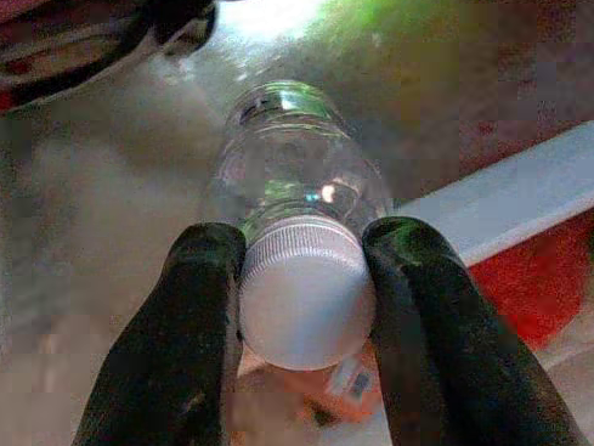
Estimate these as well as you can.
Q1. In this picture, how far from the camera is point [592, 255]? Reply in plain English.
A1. About 0.291 meters from the camera.

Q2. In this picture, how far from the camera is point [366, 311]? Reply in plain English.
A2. About 0.089 meters from the camera.

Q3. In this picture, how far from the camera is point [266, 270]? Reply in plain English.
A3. About 0.086 meters from the camera.

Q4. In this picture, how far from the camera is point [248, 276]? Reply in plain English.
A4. About 0.087 meters from the camera.

